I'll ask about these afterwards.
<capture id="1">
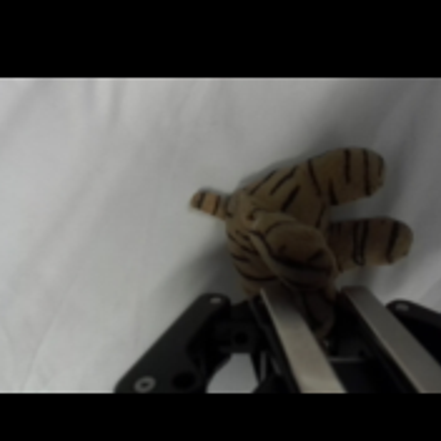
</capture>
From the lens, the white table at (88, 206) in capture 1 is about 18.8 cm away.
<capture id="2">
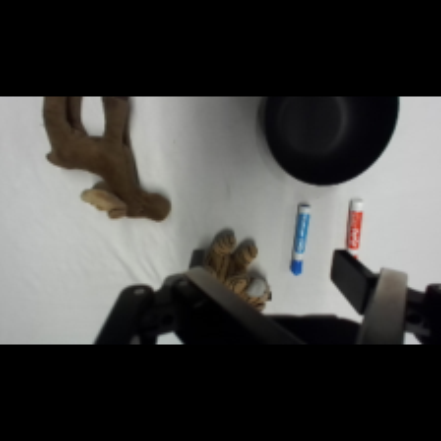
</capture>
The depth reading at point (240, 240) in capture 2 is 41.5 cm.
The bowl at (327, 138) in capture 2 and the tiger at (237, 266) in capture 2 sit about 25.1 cm from each other.
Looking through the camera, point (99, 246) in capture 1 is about 19.2 cm away.
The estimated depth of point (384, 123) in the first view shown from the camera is 17.4 cm.
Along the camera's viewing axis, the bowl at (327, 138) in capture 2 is 37.3 cm out.
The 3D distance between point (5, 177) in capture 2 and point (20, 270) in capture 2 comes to 15.9 cm.
